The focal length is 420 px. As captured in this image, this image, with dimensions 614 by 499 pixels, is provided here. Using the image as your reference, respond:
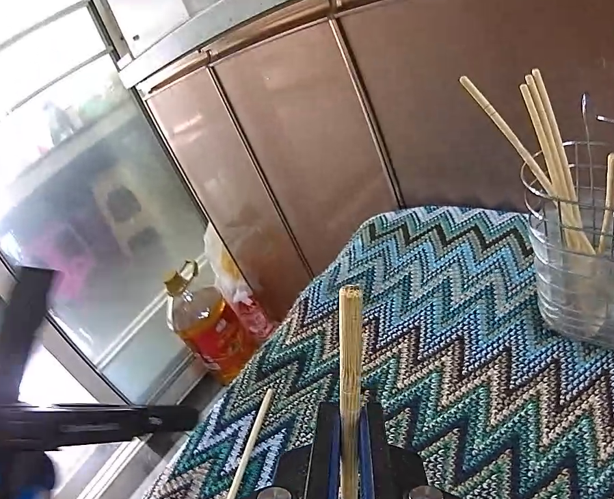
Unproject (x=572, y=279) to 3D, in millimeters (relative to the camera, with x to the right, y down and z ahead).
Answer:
(182, 16, 248)

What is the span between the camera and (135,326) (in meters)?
1.087

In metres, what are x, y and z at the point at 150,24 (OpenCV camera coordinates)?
(-0.284, -0.406, 0.642)

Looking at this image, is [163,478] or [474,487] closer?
[474,487]

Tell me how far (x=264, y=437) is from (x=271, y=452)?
20 mm

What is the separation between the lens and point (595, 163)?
1.134 feet

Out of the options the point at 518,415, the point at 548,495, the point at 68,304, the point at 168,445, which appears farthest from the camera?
the point at 168,445

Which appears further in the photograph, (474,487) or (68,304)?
(68,304)

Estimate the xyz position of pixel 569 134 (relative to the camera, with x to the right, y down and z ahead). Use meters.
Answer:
(0.253, -0.123, 0.347)

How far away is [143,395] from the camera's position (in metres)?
1.106

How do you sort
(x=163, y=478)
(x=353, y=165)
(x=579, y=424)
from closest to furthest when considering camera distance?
(x=579, y=424) < (x=163, y=478) < (x=353, y=165)

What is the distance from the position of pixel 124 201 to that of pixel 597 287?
3.575ft

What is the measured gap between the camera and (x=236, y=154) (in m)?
0.735

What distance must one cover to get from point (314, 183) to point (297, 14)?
0.886 ft

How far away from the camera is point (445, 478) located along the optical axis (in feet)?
0.785

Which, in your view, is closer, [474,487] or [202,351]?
[474,487]

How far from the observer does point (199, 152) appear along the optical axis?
810 millimetres

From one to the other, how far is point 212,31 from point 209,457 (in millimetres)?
558

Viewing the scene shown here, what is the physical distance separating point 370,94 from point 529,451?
41.5cm

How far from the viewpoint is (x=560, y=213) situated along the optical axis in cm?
23.6

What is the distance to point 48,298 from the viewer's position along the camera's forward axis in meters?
0.208

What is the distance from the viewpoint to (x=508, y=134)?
0.261 meters

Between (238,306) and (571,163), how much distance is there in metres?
0.881
